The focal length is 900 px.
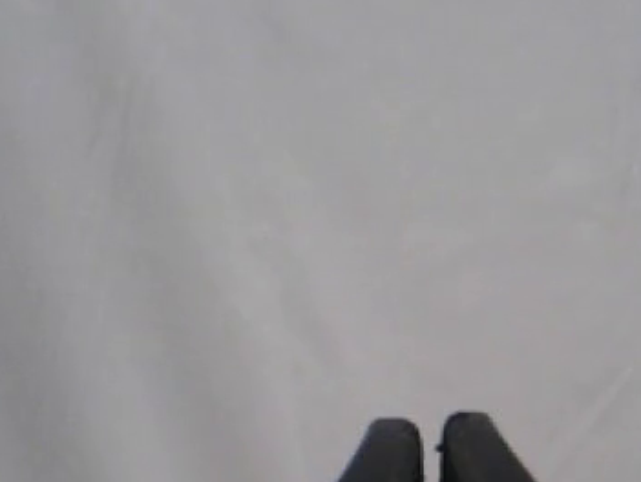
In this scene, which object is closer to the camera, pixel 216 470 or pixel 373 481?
pixel 373 481

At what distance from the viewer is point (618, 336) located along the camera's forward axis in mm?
606

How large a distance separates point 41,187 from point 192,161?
115 mm

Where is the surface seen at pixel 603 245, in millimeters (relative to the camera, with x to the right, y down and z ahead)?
(196, 3, 611)

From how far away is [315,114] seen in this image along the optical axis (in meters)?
0.646

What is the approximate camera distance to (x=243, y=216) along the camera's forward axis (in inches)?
26.20

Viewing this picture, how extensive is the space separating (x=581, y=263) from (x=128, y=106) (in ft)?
1.132

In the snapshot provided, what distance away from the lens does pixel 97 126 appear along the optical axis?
2.229 ft

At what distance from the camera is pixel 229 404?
0.669 meters

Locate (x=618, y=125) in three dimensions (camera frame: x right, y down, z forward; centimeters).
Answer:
(20.4, -8.0, 60.5)

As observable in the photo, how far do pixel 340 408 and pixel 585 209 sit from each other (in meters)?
0.226

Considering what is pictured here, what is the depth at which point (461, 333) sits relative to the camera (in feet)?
2.087

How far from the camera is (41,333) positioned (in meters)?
0.703

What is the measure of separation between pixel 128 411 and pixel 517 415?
288mm

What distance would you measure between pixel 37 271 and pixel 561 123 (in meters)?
0.400

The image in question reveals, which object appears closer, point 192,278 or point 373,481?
point 373,481

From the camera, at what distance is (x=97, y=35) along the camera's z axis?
2.233 ft

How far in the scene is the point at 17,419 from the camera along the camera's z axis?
0.705 metres

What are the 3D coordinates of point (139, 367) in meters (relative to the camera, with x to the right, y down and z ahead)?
(-0.134, 0.095, 0.685)

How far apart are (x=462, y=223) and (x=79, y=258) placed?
0.286 metres

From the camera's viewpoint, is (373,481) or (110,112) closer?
(373,481)
